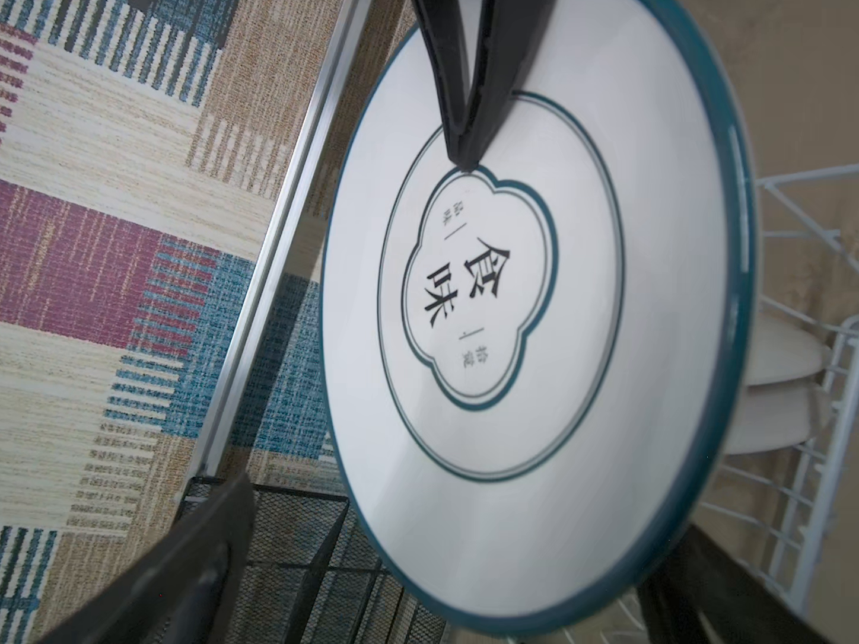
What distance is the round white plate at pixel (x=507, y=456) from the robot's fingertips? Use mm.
The gap is 30 mm.
